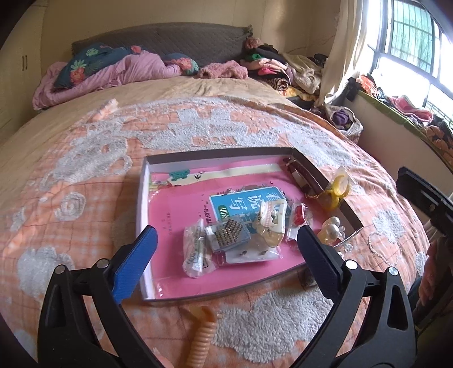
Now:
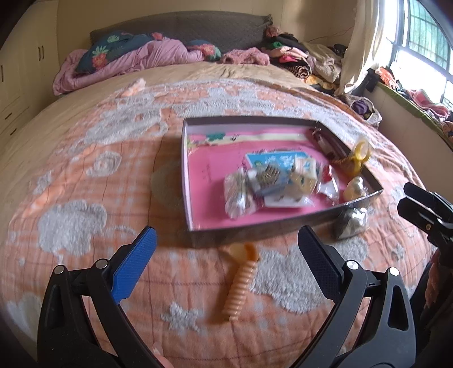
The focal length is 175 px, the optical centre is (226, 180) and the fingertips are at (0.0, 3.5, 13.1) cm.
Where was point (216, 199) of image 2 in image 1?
[175, 255]
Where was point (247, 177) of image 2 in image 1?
[206, 234]
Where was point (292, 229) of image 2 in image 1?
[256, 285]
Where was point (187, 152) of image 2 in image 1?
[147, 196]
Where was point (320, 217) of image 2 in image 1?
[287, 270]
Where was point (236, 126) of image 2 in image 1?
[201, 161]
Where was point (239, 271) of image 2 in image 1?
[199, 330]
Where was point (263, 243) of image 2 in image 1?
[224, 300]
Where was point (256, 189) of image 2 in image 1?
[214, 248]
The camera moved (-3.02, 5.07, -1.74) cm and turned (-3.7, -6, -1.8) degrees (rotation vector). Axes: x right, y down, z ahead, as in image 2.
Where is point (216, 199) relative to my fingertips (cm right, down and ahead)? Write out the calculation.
In image 1: (175, 255)
Lens distortion: too large to triangulate
Depth ~ 21.7 cm
Right of the camera = (x - centre x) * depth / focal length = (216 - 226) * 21.7 / 175 = -1.2 cm
Down from the camera = (y - centre y) * depth / focal length = (199 - 180) * 21.7 / 175 = 2.4 cm
From the fingertips = (right, down, depth) - fingertips = (-1.2, 2.4, 21.7) - (0.0, 3.5, 13.1) = (-1.2, -1.1, 8.6) cm
Would the fingertips close on that exact spot? no
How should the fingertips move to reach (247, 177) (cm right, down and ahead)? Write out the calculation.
In image 1: (206, 234)
Lens distortion: small
Corrected for the turn = (206, 234) rotated by (3.7, 6, 1.8) degrees = (223, 221)
Disparity in y = 221 - 177 = 44 px
Pixels from centre = 221 - 180 = 41 px
Depth = (focal length * move down - pixels from centre * move ahead) / disparity = (175 * 5.07 - 41 * (-1.74)) / 44 = (887.25 - (-71.34)) / 44 = 958.59 / 44 = 21.8 cm
Right of the camera = (x - centre x) * depth / focal length = (247 - 226) * 21.8 / 175 = 2.6 cm
Down from the camera = (y - centre y) * depth / focal length = (177 - 180) * 21.8 / 175 = -0.4 cm
From the fingertips = (right, down, depth) - fingertips = (2.6, -0.4, 21.8) - (0.0, 3.5, 13.1) = (2.6, -3.9, 8.7) cm
Would the fingertips close on that exact spot? no
